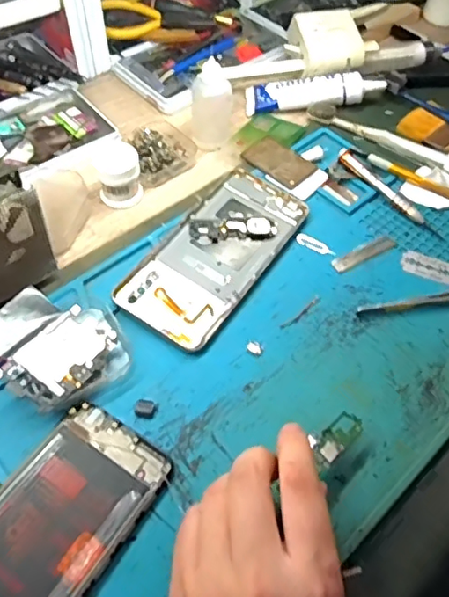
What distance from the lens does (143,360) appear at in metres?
0.38

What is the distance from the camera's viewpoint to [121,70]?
561mm

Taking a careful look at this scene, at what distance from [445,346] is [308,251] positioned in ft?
0.39

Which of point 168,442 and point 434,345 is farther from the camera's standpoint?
point 434,345

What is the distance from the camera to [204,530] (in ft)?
0.89

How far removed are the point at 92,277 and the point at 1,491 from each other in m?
0.15

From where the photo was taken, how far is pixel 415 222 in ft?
1.48

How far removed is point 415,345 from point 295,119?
26.3cm

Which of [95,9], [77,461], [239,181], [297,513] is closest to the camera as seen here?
[297,513]

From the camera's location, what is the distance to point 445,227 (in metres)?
0.45

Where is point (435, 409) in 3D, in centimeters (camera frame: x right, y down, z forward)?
(13.2, 6.8, 36.1)

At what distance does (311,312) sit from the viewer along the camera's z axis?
405 mm

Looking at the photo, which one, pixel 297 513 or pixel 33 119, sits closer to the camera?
pixel 297 513

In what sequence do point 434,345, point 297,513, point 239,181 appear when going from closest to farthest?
point 297,513 → point 434,345 → point 239,181

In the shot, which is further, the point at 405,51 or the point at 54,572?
the point at 405,51

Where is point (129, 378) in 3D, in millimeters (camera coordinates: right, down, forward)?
(-60, 50, 372)

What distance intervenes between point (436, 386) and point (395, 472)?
64mm

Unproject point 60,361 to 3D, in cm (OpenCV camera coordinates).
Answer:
(-10.1, 3.8, 36.0)

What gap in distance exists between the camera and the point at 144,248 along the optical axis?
0.43 metres

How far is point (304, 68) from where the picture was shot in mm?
539

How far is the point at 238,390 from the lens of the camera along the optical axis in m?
0.37

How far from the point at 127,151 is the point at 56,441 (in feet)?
0.75

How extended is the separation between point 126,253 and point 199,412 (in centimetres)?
13.8
